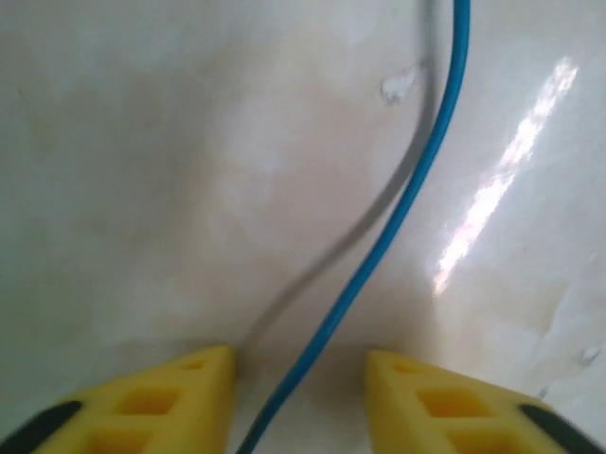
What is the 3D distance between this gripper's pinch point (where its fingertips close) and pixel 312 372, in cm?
0.4

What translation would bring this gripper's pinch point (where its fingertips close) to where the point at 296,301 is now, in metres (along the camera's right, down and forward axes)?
(-0.001, -0.017, -0.004)

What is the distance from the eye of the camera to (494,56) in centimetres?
7.7

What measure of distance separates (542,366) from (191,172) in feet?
0.320

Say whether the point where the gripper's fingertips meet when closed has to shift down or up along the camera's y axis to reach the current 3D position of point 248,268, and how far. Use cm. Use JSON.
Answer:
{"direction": "up", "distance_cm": 2.5}

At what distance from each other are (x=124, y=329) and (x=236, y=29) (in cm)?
7.5

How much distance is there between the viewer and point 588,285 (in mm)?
87

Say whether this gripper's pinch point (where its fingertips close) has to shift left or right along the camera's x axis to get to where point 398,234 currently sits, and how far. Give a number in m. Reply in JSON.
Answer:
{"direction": "right", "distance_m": 0.023}

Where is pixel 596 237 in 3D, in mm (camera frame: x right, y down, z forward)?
(69, 2, 85)

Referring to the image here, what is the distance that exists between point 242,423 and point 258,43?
9.3cm

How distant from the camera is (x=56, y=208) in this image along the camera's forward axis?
8.7 centimetres

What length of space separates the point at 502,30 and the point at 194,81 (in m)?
0.065

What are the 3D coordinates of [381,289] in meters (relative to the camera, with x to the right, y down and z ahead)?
(0.020, 0.014, 0.089)

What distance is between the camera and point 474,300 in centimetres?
8.9

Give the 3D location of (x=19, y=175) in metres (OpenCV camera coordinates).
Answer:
(-0.064, -0.013, 0.085)

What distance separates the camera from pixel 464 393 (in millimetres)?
71

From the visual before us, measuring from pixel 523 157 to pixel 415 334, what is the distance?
0.156 feet

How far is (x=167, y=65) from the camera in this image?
7.9 cm

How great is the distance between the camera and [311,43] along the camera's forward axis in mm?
78

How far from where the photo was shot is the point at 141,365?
0.095m

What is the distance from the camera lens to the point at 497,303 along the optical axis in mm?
89
